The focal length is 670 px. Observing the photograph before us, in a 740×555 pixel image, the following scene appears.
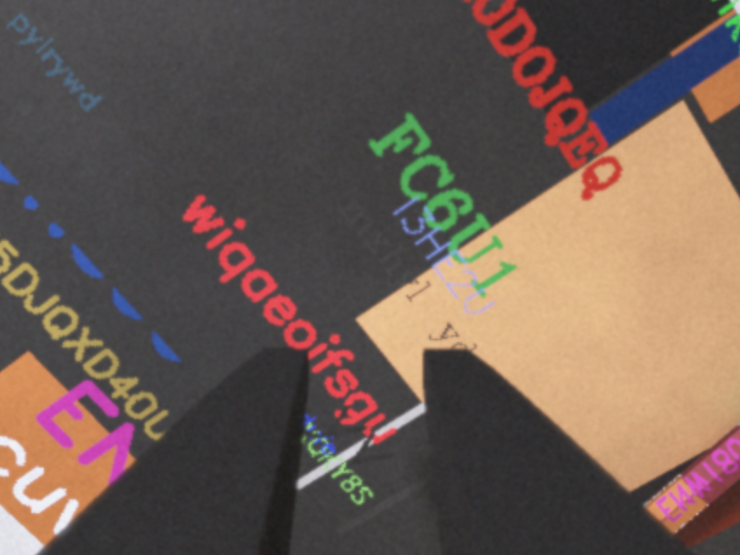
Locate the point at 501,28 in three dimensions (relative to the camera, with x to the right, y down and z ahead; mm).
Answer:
(23, -44, 117)

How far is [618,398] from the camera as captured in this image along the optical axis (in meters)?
0.14

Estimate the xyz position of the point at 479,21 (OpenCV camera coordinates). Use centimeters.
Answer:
(1.9, -4.5, 11.6)

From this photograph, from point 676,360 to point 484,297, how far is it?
0.04 meters

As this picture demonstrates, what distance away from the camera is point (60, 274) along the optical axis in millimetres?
133

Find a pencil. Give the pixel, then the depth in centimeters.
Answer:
(725, 463), 14.2 centimeters

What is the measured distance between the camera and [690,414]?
0.477 feet

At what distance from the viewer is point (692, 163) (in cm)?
12.6

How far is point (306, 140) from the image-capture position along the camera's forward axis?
124mm

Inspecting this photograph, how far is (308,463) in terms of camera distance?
0.15m

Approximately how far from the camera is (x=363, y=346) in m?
0.14

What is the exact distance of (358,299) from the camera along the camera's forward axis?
0.444ft

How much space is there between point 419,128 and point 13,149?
0.08m

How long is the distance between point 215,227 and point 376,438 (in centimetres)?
5.7
